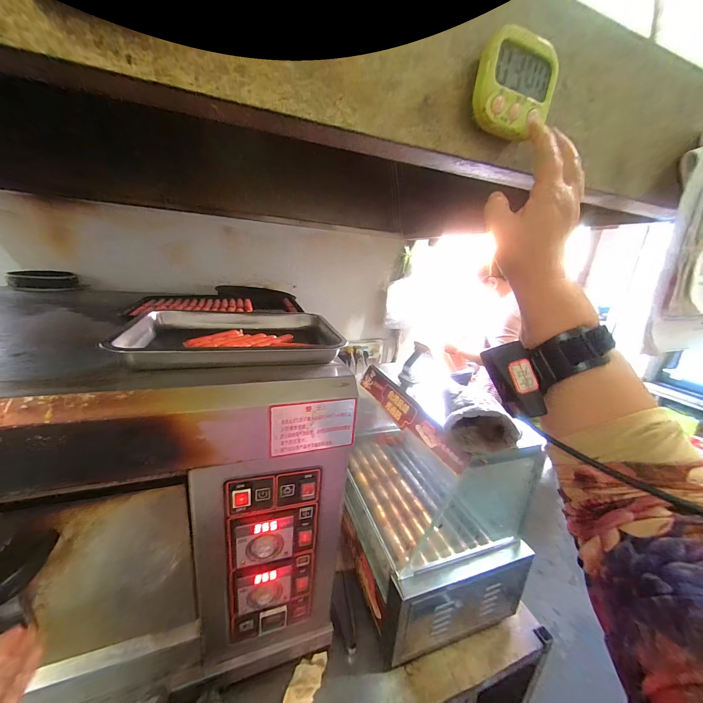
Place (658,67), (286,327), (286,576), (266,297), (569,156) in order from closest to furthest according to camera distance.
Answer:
(569,156) < (658,67) < (286,576) < (286,327) < (266,297)

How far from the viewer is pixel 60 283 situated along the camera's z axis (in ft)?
2.892

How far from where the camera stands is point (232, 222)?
3.851ft

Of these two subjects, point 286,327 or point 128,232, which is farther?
point 128,232

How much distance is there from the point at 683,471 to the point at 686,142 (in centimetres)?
44.0

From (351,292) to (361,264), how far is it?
0.445 ft

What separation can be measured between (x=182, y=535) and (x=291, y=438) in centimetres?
23.1

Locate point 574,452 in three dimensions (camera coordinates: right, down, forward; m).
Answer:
(0.182, 0.082, 0.242)

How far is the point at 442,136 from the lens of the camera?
0.285 meters

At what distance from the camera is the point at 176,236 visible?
3.737ft

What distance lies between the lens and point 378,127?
264mm

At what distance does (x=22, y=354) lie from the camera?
43.4 centimetres

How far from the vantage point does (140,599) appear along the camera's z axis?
0.477m

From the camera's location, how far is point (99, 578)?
1.436 ft

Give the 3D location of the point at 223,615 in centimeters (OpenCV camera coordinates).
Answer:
(-22.5, 46.4, 52.2)

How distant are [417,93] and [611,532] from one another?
1.286 ft

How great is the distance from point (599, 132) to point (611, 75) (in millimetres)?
51

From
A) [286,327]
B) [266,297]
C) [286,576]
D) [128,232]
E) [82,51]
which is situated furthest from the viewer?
[128,232]

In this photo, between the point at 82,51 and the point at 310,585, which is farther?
the point at 310,585

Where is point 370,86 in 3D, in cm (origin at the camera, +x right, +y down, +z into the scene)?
(1.6, -22.4, 25.1)

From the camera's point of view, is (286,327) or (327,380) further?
(286,327)

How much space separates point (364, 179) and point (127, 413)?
3.854 feet

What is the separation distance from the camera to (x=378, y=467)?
3.078 feet
